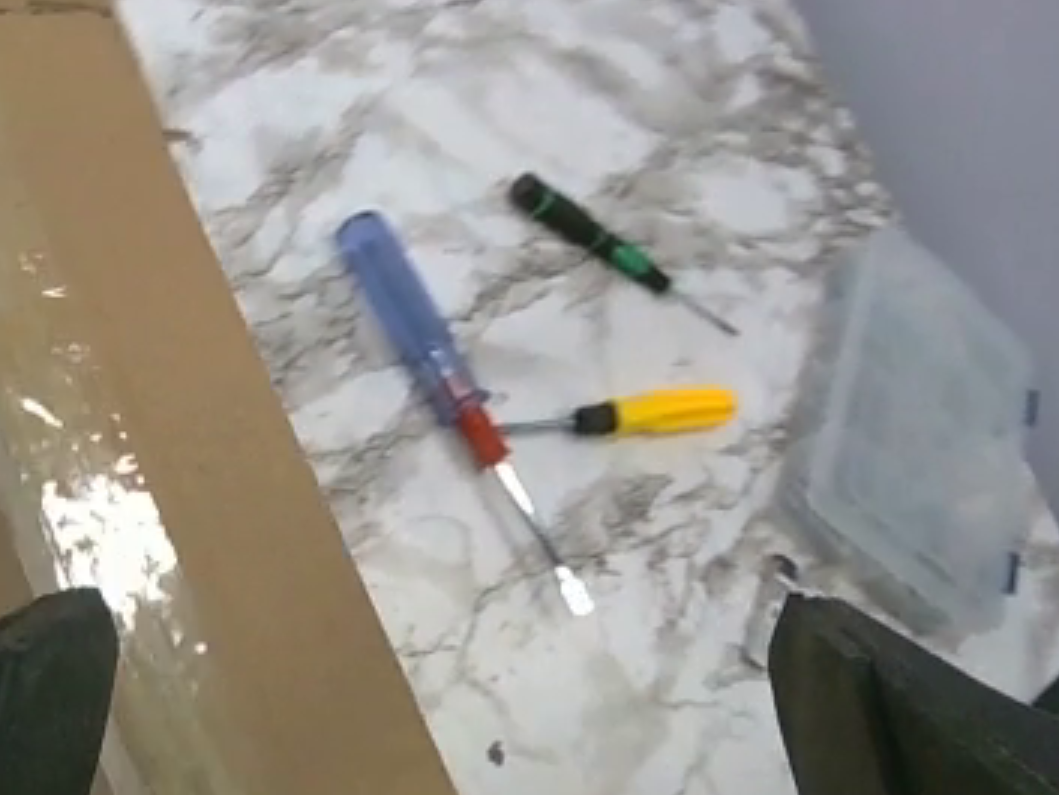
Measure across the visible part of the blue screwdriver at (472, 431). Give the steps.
Actual size ≈ 19.5 cm
Edges: (354, 218), (574, 614)
Size in pixels = √((574 - 354)² + (614 - 218)²) = 453 px
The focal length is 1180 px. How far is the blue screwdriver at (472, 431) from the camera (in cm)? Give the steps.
Distance = focal length · actual size / size in pixels = 1180 · 19.5 / 453 = 50.8 cm
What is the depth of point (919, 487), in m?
0.61
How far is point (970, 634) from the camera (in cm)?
66.2
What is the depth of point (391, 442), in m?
0.49
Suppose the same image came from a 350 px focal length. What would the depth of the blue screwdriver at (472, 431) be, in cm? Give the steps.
Distance = focal length · actual size / size in pixels = 350 · 19.5 / 453 = 15.1 cm
